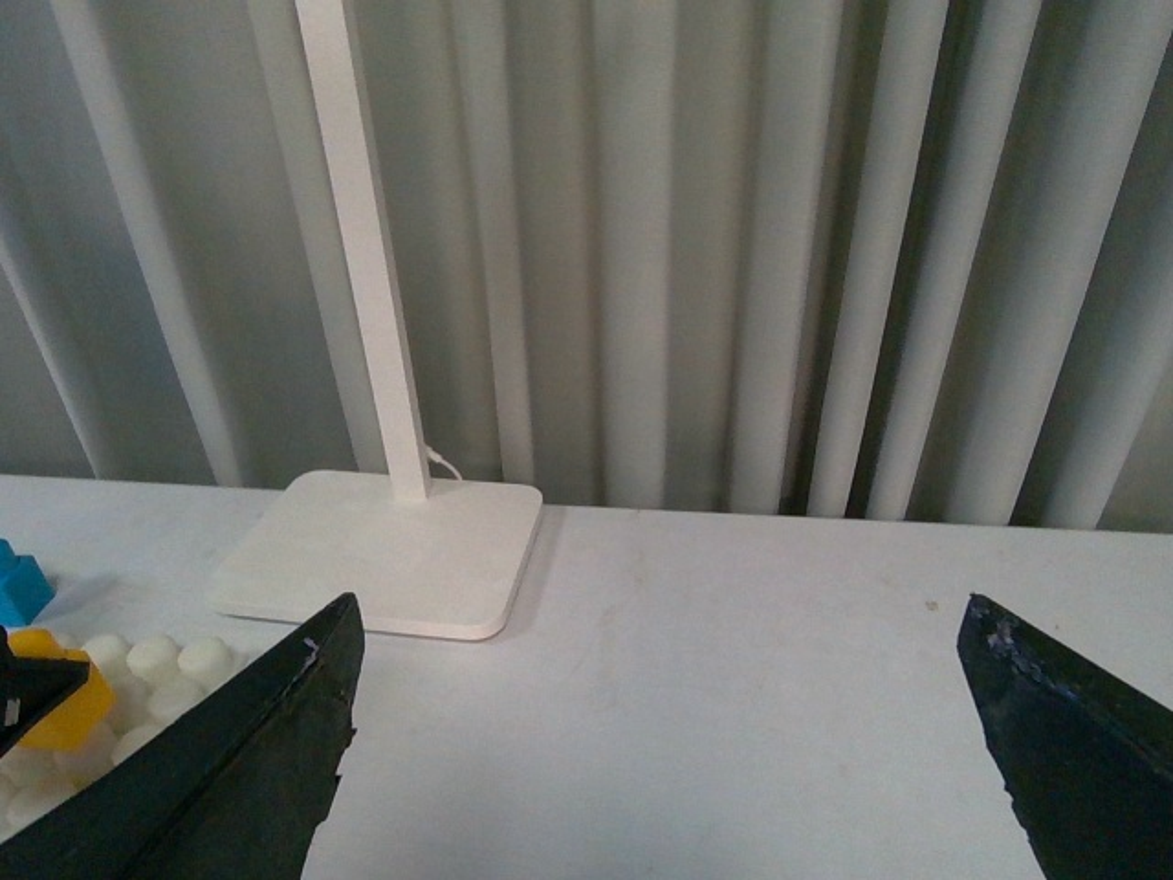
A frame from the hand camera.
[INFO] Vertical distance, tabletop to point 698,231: 19.5 cm
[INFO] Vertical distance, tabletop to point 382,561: 1.6 cm
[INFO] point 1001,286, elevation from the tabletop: 17.1 cm
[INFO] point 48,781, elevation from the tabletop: 2.7 cm
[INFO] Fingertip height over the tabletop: 25.6 cm
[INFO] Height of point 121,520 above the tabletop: 0.0 cm
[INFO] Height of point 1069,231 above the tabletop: 21.4 cm
